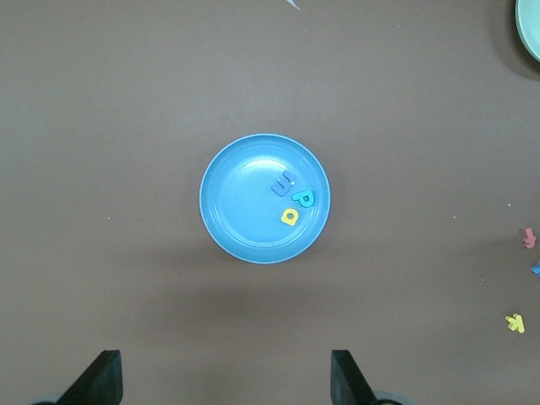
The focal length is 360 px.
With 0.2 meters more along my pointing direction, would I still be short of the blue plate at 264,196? yes
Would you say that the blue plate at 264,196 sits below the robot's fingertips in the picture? no
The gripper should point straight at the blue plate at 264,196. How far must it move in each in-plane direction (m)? 0.031 meters to the right, 0.070 meters up
